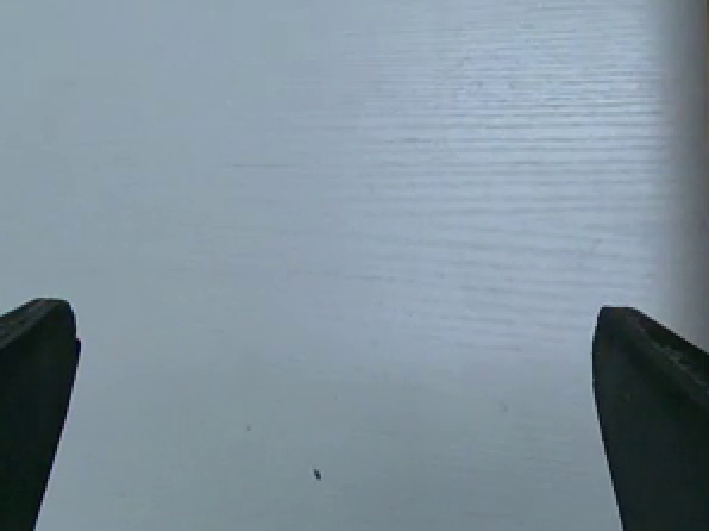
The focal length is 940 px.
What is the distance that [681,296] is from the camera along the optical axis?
0.332 m

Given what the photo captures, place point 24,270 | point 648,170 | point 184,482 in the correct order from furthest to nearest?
point 24,270
point 184,482
point 648,170

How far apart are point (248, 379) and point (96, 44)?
0.155m

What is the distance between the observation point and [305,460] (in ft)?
1.156

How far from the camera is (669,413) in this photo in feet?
0.366

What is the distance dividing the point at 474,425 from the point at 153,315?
132mm

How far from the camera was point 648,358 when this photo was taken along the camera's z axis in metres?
0.121

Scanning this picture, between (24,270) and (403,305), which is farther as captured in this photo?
(24,270)

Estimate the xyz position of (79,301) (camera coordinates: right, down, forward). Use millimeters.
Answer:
(-111, 14, 378)

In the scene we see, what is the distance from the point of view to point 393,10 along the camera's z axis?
1.194 feet

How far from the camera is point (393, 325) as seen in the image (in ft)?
1.152

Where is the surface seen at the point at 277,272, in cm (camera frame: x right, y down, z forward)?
(-3.0, 0.2, 36.2)

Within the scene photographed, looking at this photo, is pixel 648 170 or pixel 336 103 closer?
pixel 648 170

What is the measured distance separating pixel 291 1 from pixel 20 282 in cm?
15.9

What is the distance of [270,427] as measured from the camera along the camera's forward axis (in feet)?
1.169

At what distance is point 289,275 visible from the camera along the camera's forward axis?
0.361 metres

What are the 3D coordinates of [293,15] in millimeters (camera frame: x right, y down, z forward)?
(-24, -101, 372)

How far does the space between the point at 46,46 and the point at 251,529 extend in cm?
21.6

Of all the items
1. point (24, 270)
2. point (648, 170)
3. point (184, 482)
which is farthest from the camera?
point (24, 270)

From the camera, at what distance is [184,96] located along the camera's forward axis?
1.240 feet

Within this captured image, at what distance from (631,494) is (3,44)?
35.2 cm

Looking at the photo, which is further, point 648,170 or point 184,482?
point 184,482

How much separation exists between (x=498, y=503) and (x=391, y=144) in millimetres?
138
